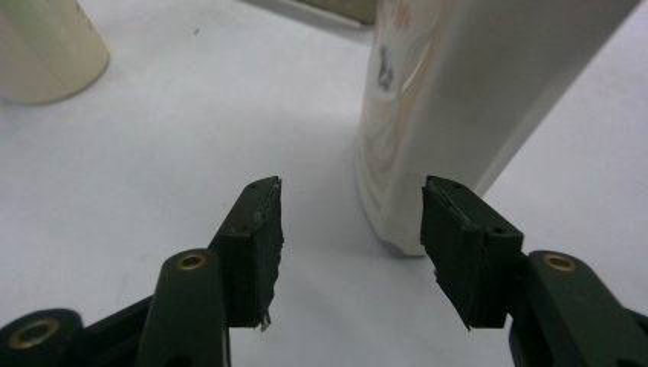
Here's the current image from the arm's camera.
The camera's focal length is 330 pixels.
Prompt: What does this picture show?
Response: Two black gripper fingers are open over a white surface, with a tall pale object with printed markings near the right finger and part of a cream-coloured object at the upper left.

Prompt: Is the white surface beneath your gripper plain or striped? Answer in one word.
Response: Plain

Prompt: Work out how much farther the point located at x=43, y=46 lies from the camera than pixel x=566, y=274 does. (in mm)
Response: 148

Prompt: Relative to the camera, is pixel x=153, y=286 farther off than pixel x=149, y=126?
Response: No

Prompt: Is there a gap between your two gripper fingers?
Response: Yes, the fingers are apart.

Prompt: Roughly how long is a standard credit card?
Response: About 8.6 centimetres

